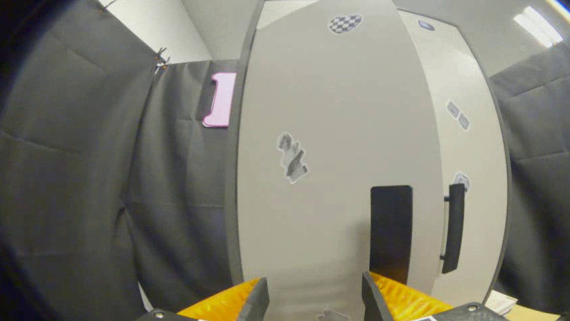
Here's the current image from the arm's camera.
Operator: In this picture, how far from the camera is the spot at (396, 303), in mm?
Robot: Looks like 84 millimeters.
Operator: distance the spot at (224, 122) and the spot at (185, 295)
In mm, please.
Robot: Roughly 974 millimeters.
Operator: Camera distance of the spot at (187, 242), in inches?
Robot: Somewhere near 32.0 inches.
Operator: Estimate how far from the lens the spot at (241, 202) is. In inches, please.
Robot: Approximately 12.1 inches.
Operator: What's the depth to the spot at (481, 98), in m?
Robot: I'd say 0.313 meters.
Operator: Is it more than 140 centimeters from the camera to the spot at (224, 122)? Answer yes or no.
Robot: No
